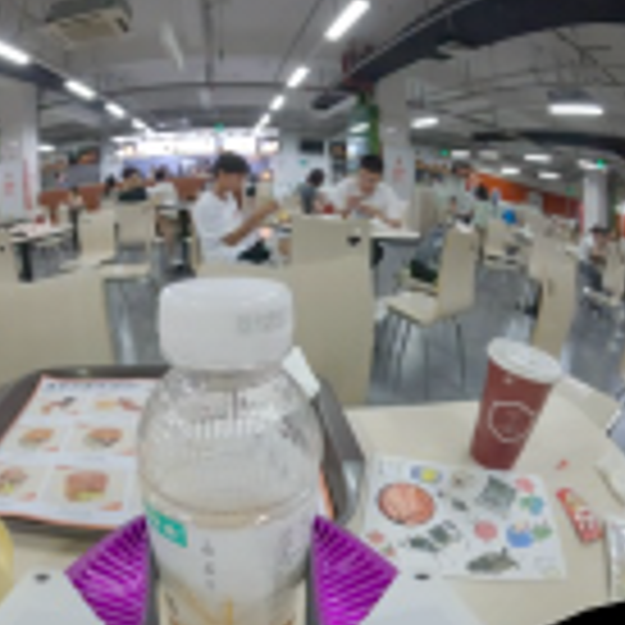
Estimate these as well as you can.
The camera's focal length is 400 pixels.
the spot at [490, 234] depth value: 15.2 feet
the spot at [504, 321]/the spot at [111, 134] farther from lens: the spot at [111, 134]
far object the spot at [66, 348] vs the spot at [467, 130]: the spot at [467, 130]
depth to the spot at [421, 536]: 1.0 feet
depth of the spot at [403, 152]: 20.6 feet
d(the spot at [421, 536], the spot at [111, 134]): 27.9 feet
